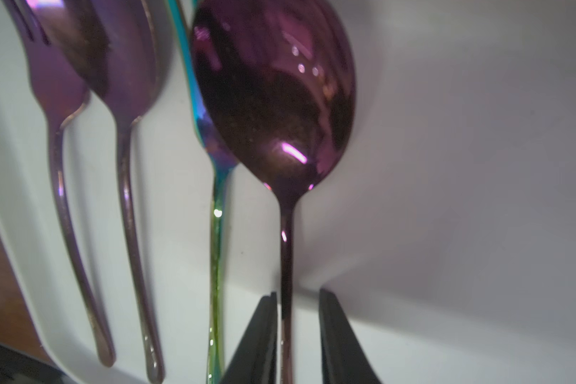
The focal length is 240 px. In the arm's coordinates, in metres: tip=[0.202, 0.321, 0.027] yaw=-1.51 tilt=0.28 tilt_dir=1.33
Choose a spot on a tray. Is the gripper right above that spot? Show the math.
Tray: at (459, 228)
Where the gripper would land: (287, 307)
Gap right in the image: about 0.051 m
Gap up in the image: about 0.042 m
Image right, in the arm's axes = (cos(yaw), sin(yaw)) = (cos(-1.51), sin(-1.51)) = (0.061, -0.998)
Image up, in the arm's axes = (-sin(yaw), cos(yaw)) = (0.998, 0.061)
Move = gap right * image right + gap up * image up = 0.051 * (0.061, -0.998) + 0.042 * (0.998, 0.061) = (0.045, -0.048) m
Target = tip + move = (0.202, 0.321) + (0.045, -0.048) = (0.247, 0.273) m
Distance to move = sqrt(0.045^2 + (-0.048)^2) = 0.066 m
Lined up (within 0.02 m)? 0.066 >= 0.02, so no
